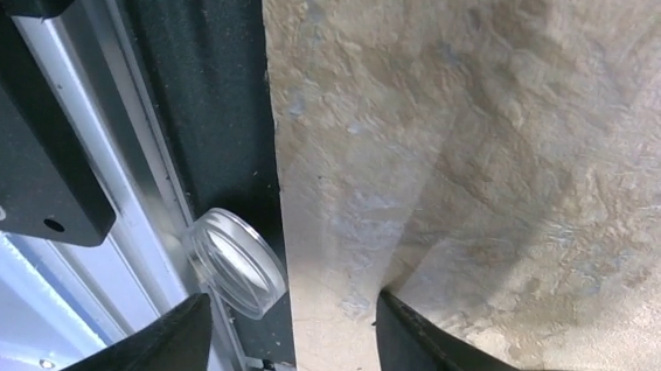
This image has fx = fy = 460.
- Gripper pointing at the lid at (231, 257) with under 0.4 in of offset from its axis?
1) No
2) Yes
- 1
